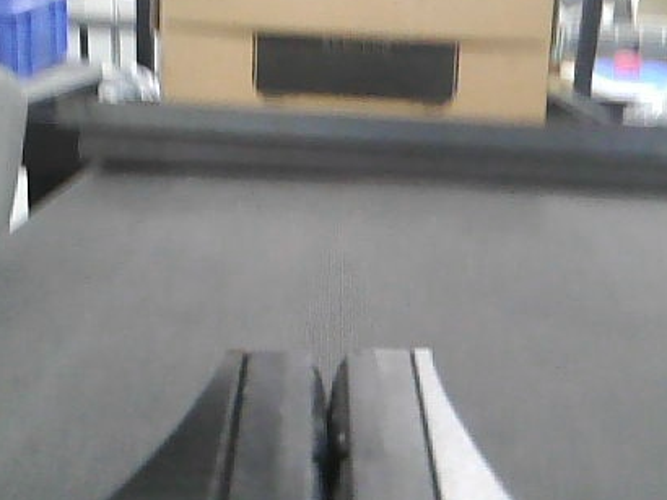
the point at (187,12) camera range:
92.2 cm.
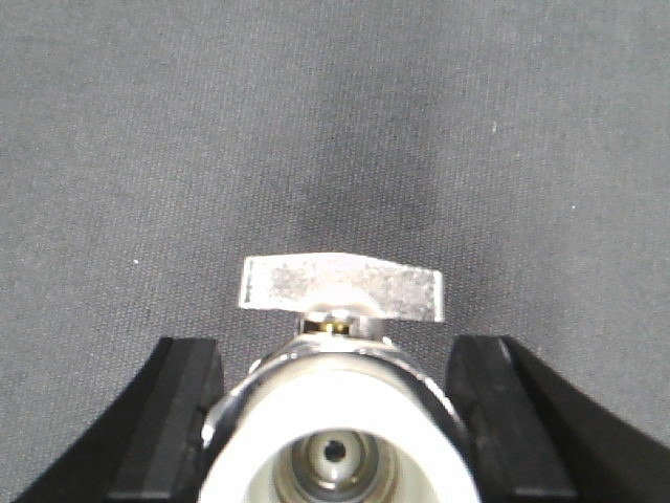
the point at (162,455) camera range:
8.0 cm.
